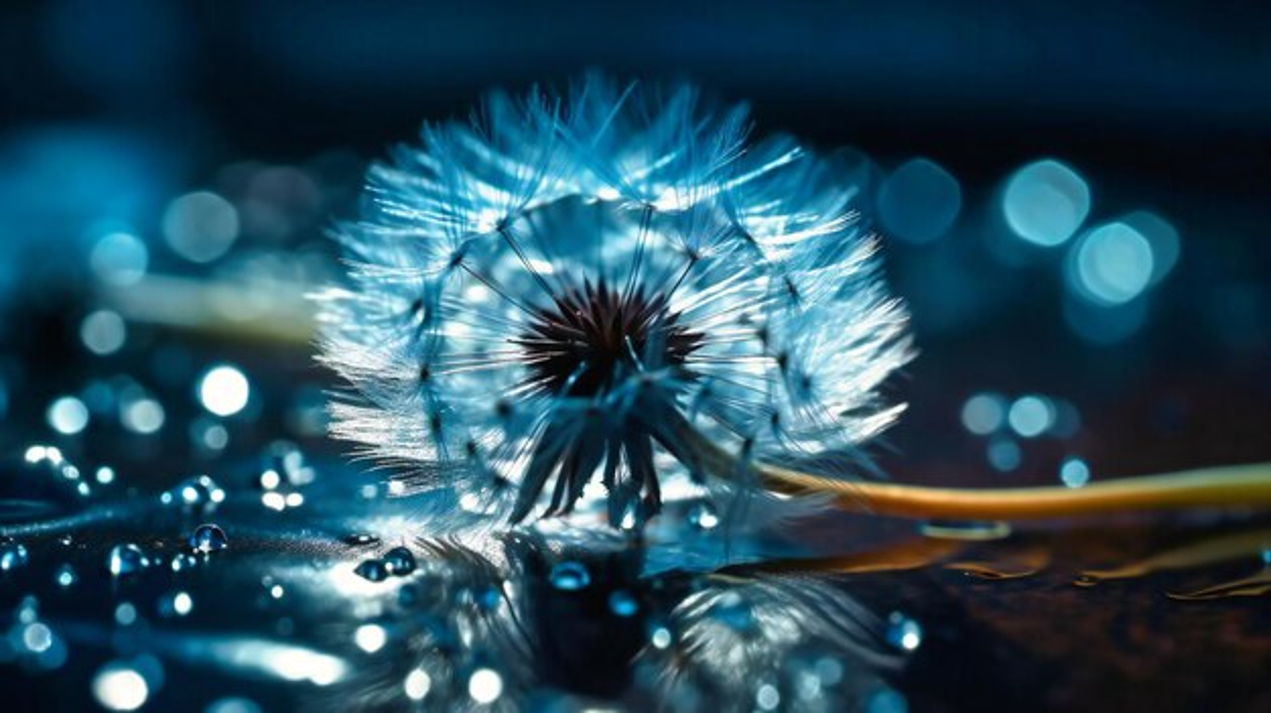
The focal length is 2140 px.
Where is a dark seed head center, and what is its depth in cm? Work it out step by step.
Pixel: (601, 338)
Endpoints: (524, 350), (699, 334)
Span in pixels = √((699 - 524)² + (350 - 334)²) = 176 px
Real span ≈ 1.3 cm
Distance from the camera = focal length × real span / span in pixels = 2140 × 1.3 / 176 = 15.8 cm
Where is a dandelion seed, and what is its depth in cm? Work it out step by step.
Pixel: (610, 305)
Endpoints: (321, 313), (898, 305)
Span in pixels = √((898 - 321)² + (313 - 305)²) = 577 px
Real span ≈ 4.4 cm
Distance from the camera = focal length × real span / span in pixels = 2140 × 4.4 / 577 = 16.3 cm
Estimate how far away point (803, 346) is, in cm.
16.2
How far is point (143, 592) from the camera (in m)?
0.151
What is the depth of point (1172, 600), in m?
0.156
